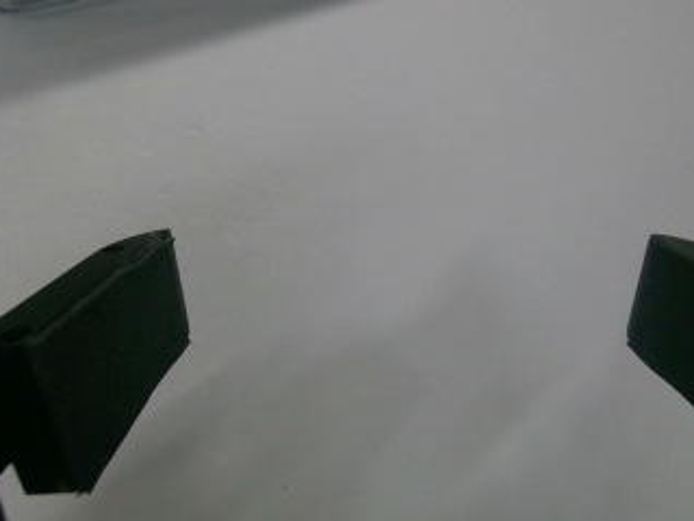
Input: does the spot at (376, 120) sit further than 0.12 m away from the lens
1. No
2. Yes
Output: 2
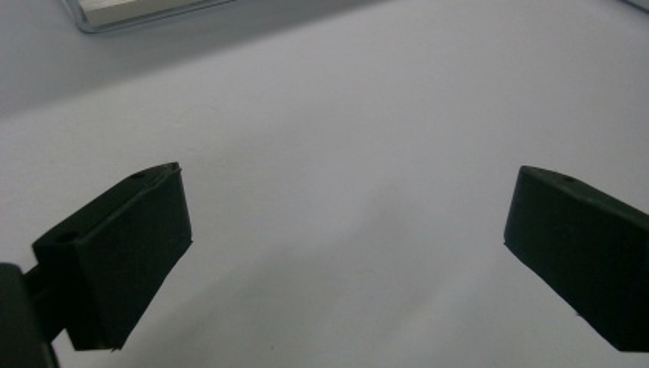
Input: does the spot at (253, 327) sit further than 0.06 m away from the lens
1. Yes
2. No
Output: 1
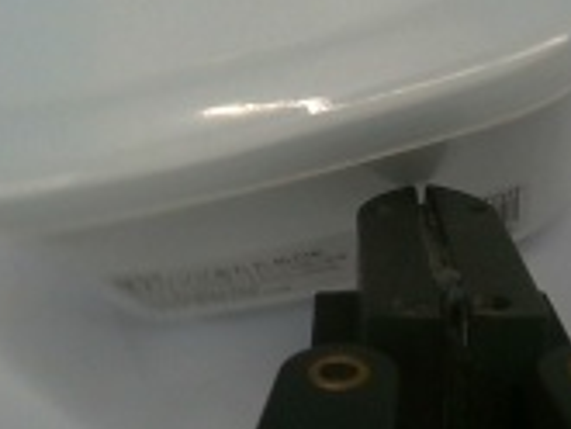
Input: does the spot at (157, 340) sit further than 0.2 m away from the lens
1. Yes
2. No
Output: 2
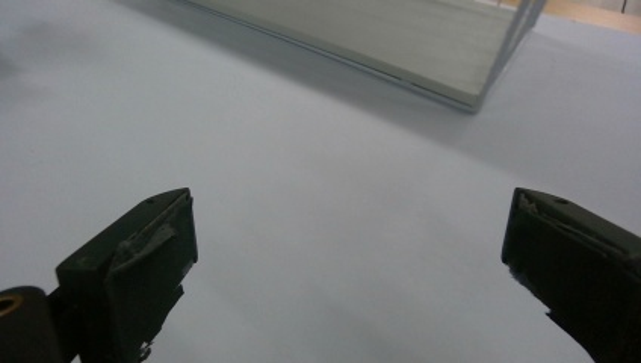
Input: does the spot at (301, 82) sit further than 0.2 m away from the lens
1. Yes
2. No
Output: 1
